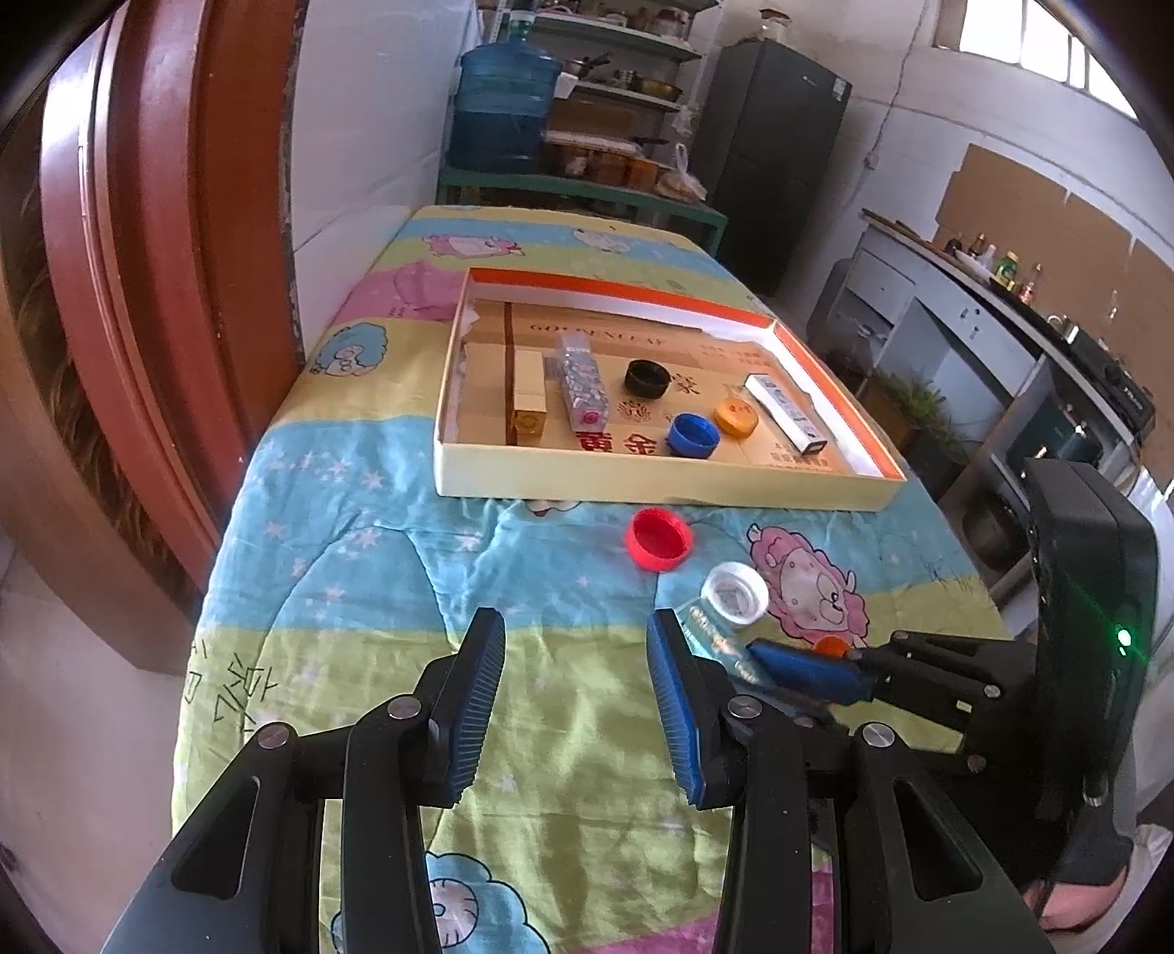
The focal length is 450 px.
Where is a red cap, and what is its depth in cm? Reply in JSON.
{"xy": [658, 538], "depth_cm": 21.7}
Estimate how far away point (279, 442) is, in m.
0.211
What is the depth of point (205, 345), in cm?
16.5
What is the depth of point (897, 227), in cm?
100.5
